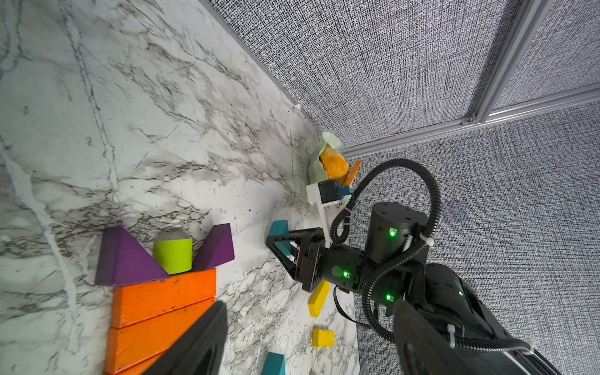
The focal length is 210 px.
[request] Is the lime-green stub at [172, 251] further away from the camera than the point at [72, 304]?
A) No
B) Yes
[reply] B
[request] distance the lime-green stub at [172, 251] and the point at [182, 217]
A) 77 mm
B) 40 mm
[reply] B
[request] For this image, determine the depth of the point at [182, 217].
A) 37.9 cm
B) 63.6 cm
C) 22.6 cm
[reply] C
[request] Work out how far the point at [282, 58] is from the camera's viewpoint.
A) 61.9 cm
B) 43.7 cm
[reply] B
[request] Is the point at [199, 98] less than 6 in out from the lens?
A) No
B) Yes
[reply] A
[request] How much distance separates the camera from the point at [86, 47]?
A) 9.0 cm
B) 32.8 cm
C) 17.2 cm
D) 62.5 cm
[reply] C
